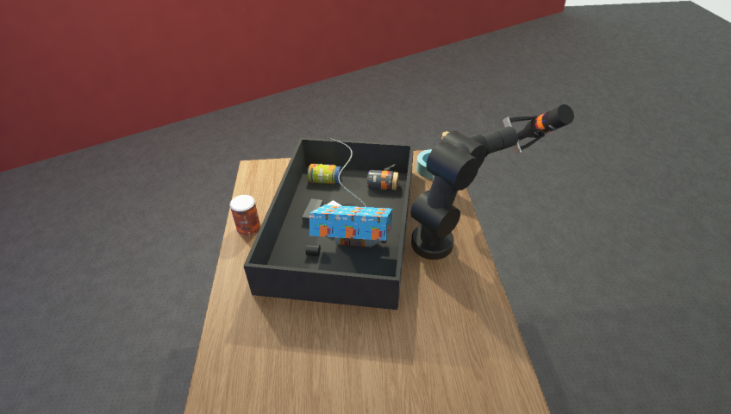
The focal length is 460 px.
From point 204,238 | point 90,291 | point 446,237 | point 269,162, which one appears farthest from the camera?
point 204,238

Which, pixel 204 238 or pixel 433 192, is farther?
pixel 204 238

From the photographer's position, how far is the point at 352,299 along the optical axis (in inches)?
47.89

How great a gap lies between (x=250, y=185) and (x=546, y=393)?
60.56 inches

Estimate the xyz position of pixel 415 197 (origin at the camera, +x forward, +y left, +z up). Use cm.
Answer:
(155.8, -16.7, 3.0)

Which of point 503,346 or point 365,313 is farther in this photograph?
point 365,313

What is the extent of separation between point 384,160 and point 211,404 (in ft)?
3.095

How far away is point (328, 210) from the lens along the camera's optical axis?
1268 millimetres

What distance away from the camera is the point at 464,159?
1176 millimetres

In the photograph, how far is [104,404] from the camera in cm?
201.7

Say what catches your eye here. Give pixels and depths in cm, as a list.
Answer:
- jar (382, 180): 154.2 cm
- bottle (547, 122): 138.8 cm
- box (351, 222): 119.3 cm

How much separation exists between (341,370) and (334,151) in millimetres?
798

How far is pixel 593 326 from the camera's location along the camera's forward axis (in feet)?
7.421

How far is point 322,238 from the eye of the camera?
55.84 inches

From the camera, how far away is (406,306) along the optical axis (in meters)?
1.226

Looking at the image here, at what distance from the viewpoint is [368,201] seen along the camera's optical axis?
1.544 metres

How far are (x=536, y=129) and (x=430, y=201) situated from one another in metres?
0.452

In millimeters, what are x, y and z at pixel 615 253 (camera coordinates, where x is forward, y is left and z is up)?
(2618, -1417, -261)
